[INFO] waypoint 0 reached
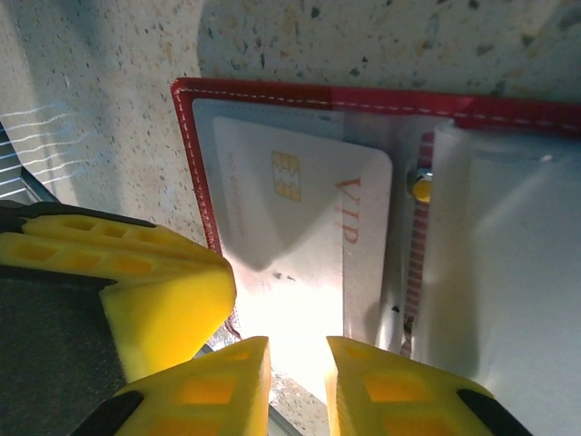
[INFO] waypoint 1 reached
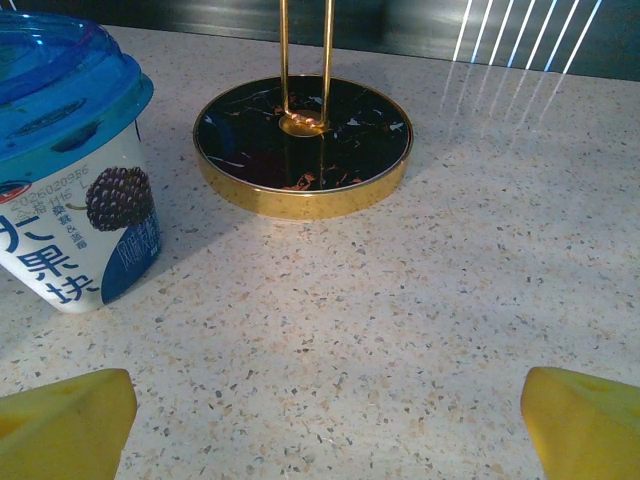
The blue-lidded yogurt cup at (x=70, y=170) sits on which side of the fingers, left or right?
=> left
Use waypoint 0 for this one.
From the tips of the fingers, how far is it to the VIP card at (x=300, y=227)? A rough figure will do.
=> around 3 cm
